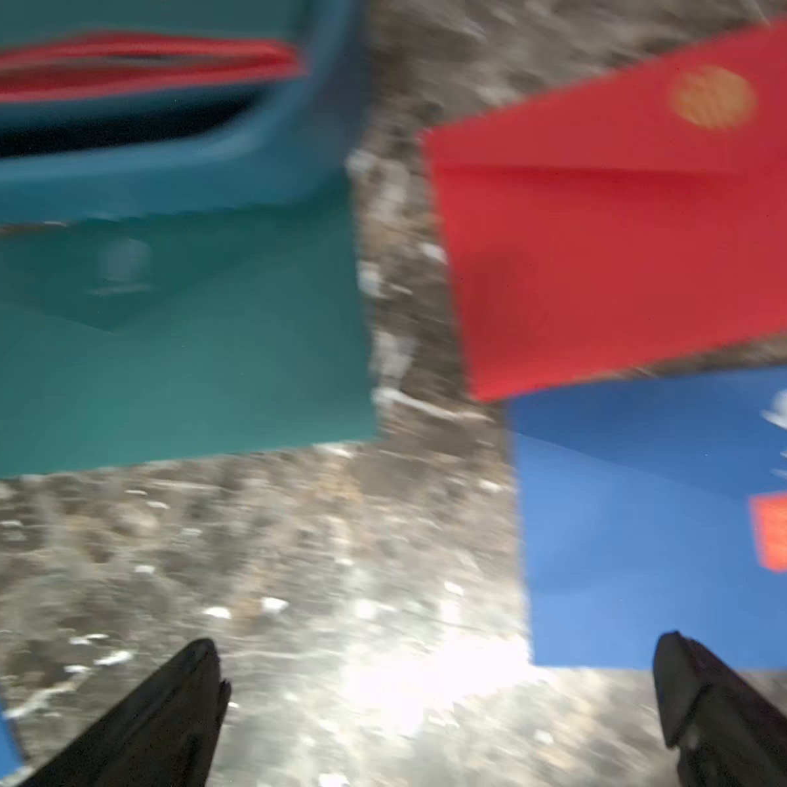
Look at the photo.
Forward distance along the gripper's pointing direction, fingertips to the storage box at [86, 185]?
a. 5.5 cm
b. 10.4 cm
b
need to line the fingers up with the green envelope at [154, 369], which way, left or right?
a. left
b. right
a
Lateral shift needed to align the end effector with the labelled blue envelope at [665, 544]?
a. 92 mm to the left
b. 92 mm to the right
b
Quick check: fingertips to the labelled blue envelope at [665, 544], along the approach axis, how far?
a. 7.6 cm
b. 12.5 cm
a
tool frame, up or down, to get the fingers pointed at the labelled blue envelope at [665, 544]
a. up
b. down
b
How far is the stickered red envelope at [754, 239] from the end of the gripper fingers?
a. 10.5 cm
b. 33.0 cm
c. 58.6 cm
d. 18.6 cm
d
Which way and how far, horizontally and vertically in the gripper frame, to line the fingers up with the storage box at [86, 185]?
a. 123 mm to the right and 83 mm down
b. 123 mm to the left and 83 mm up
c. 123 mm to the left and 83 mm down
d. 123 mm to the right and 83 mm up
b
